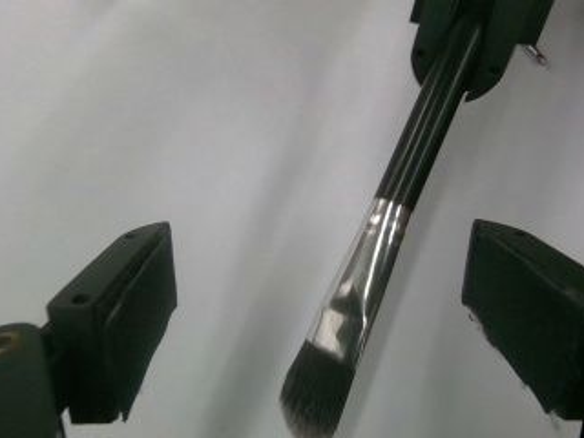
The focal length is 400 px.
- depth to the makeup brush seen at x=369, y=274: 10.8cm
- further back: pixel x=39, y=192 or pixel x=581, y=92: pixel x=581, y=92
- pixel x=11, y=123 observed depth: 19.4cm
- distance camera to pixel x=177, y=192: 18.4cm
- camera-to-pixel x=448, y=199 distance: 19.0cm
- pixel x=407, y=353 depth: 16.2cm
